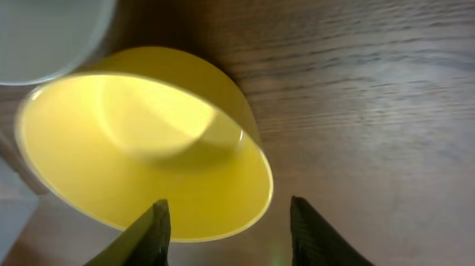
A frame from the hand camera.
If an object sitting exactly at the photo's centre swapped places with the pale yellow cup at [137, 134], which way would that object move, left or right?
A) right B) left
B
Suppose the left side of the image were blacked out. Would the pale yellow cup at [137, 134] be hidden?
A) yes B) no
A
